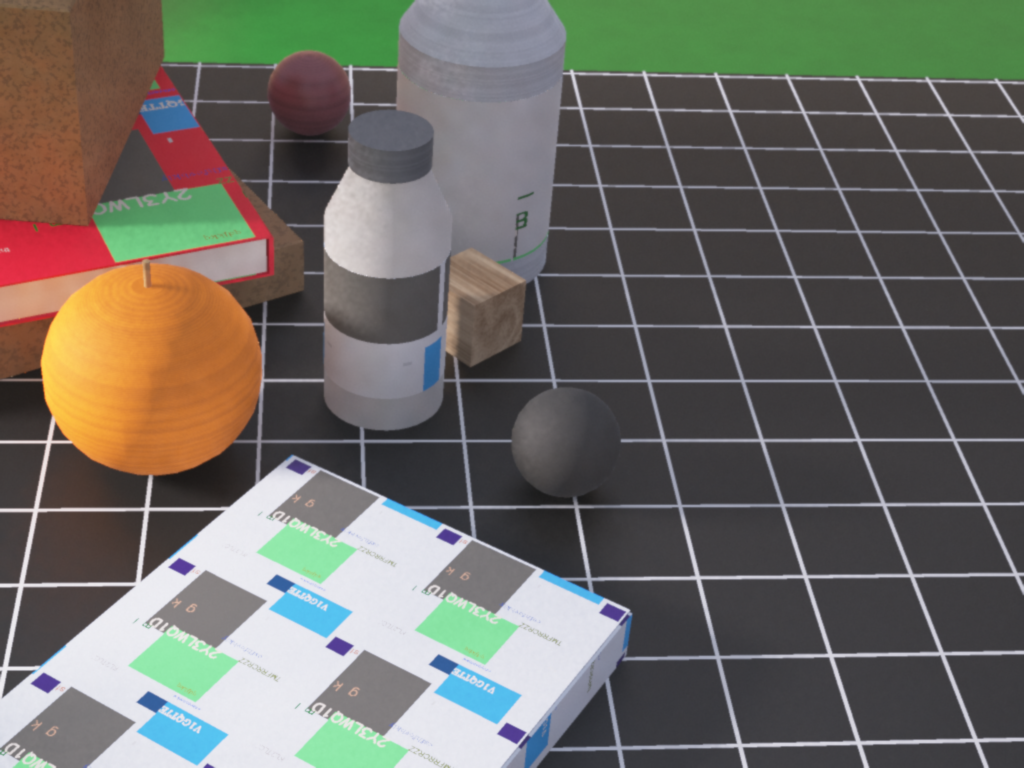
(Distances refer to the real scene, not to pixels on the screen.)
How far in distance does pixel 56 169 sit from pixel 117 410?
0.13 metres

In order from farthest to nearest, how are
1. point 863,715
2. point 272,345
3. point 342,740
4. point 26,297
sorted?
point 272,345, point 26,297, point 863,715, point 342,740

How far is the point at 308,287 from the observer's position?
74.5 centimetres

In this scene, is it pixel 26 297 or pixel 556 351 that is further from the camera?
pixel 556 351

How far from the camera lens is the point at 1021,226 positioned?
2.710 feet

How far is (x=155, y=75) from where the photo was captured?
2.598 feet

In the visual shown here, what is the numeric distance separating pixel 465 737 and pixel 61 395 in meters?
0.19

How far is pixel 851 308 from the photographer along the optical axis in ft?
2.49

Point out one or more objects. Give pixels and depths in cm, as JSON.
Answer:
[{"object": "block", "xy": [482, 307], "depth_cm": 69.4}]

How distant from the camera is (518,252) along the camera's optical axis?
0.74 meters

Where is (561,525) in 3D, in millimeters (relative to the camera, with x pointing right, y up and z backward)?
(18, -51, -634)

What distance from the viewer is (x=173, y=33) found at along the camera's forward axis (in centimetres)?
257.8

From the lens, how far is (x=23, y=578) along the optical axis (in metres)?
0.59

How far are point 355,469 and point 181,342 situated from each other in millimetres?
88

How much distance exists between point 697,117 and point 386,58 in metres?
1.72

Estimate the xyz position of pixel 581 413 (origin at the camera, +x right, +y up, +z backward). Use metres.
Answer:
(0.025, -0.010, -0.624)

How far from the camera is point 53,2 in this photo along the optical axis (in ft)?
2.10

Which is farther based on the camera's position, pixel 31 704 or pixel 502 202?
pixel 502 202
